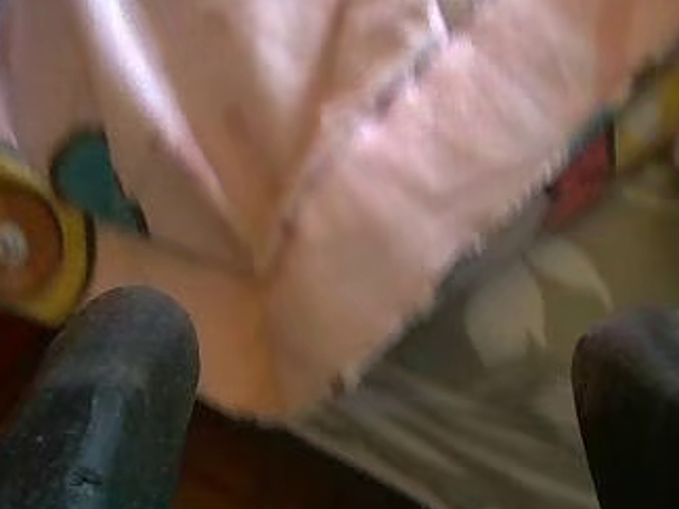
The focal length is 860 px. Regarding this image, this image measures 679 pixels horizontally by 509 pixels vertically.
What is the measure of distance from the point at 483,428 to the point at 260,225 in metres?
0.161

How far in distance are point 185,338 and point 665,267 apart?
0.848ft

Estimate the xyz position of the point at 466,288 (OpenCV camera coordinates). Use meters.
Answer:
(0.049, 0.013, 0.333)

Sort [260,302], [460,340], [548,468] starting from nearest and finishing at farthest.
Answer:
[260,302] → [460,340] → [548,468]

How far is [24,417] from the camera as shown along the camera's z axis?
2.74 inches

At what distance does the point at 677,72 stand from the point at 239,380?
188mm

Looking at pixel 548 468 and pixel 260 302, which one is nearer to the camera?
pixel 260 302

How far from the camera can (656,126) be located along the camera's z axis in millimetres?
290

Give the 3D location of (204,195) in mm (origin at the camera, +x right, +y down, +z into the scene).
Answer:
(-50, -22, 313)

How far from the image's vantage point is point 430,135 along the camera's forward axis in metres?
0.277

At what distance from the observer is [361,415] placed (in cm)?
43.8

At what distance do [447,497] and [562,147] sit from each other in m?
0.251

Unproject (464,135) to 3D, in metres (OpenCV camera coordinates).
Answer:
(0.040, -0.039, 0.278)

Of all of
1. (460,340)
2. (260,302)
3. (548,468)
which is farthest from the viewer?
(548,468)

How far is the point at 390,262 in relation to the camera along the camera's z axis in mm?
274

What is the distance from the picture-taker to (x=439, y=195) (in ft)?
0.901

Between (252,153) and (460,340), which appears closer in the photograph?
(252,153)

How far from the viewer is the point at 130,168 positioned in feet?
1.053

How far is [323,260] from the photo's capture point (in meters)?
0.276

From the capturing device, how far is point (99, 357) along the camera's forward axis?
0.080m

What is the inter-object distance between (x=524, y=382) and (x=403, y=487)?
15.6cm
